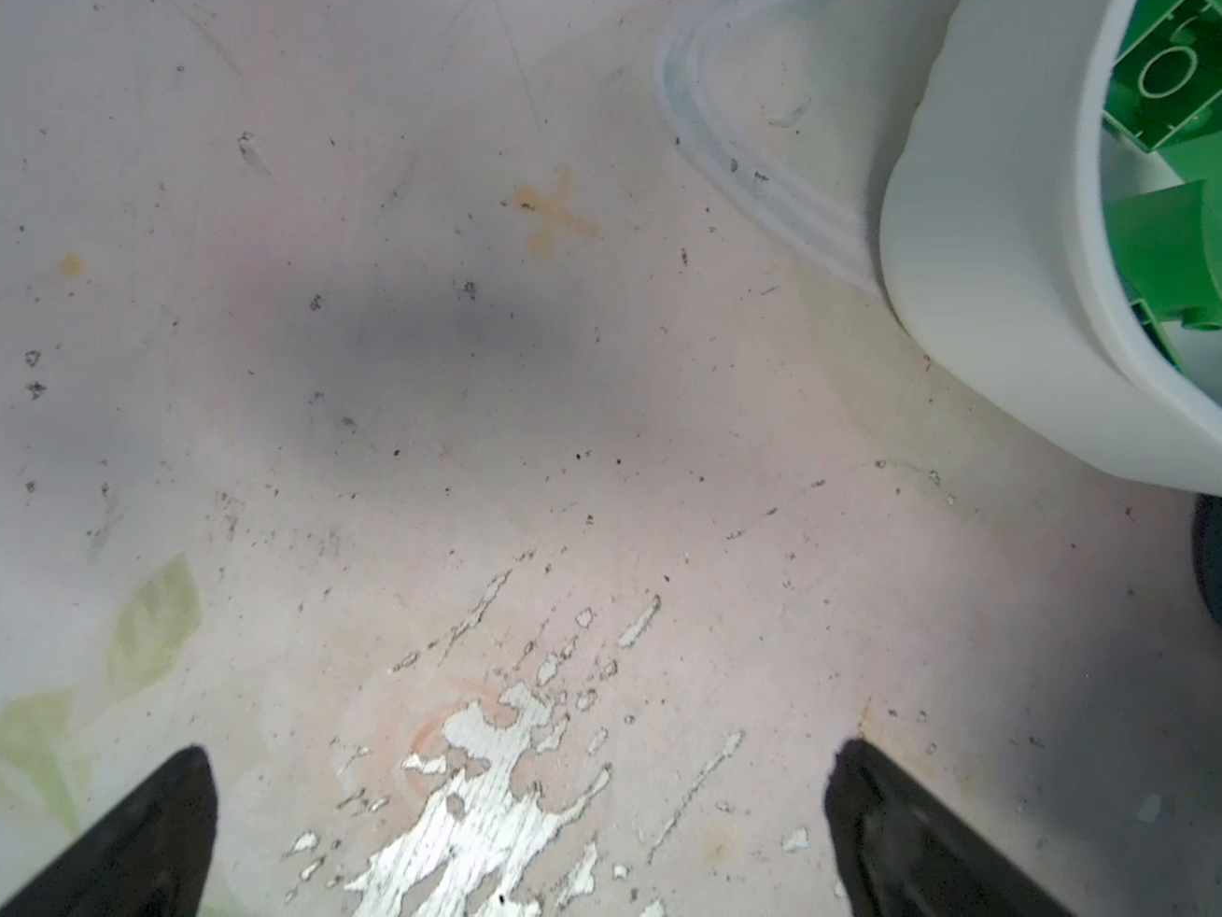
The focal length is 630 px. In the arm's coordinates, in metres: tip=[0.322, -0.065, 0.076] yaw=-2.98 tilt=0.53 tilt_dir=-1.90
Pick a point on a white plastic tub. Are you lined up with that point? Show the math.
White plastic tub: pixel (993, 269)
Spot straight below the gripper: (438, 615)
Offset right in the image: about 0.123 m
Offset up in the image: about 0.080 m
Image right, in the arm's axes = (cos(yaw), sin(yaw)) = (cos(-2.98), sin(-2.98)) = (-0.987, -0.161)
Image up, in the arm's axes = (-sin(yaw), cos(yaw)) = (0.161, -0.987)
Move = offset right * image right + offset up * image up = 0.123 * (-0.987, -0.161) + 0.080 * (0.161, -0.987) = (-0.109, -0.099) m
New position = tip + move = (0.322, -0.065) + (-0.109, -0.099) = (0.213, -0.164) m
Distance to move = sqrt((-0.109)^2 + (-0.099)^2) = 0.147 m
Lined up (within 0.02 m)? 0.147 >= 0.02, so no
